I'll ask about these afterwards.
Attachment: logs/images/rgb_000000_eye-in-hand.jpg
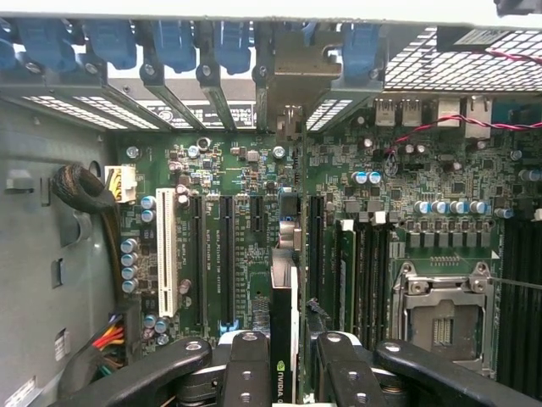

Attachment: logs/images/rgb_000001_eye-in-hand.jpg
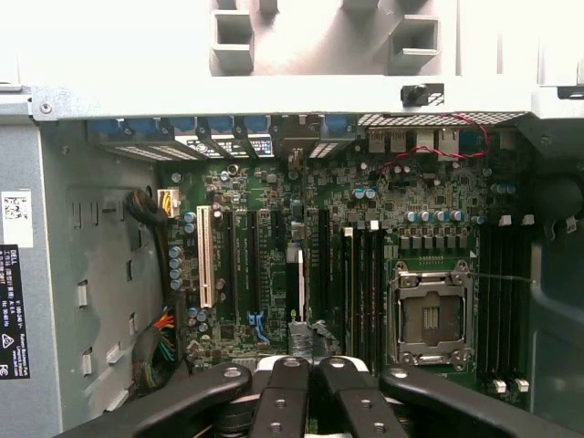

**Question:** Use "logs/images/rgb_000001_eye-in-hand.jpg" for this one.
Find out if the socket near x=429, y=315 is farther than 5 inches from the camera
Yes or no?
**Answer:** yes

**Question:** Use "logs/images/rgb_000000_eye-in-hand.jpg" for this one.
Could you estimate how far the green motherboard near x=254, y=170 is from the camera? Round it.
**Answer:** 9 inches

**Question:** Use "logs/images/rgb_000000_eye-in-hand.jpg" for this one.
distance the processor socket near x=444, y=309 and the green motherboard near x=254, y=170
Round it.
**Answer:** 7 inches

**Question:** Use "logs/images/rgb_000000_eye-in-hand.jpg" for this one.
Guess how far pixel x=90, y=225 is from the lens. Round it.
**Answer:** 8 inches

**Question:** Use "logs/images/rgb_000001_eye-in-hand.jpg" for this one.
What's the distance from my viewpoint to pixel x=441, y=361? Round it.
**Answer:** 13 inches

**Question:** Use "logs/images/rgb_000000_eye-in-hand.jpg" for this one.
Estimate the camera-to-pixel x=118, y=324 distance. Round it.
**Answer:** 8 inches

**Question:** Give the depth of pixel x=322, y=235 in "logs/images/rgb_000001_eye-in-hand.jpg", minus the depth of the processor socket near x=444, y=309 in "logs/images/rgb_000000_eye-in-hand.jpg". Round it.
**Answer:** 3 inches

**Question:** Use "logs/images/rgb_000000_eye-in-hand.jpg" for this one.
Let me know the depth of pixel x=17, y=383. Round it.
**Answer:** 6 inches

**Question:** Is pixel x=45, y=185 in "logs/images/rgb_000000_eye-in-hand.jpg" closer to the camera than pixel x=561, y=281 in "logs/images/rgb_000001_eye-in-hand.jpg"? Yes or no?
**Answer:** yes

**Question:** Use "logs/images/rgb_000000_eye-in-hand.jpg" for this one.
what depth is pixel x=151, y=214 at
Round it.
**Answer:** 9 inches

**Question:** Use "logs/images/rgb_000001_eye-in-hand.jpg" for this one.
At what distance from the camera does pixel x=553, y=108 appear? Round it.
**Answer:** 7 inches

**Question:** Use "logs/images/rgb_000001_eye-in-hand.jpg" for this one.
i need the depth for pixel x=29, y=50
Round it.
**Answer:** 12 inches

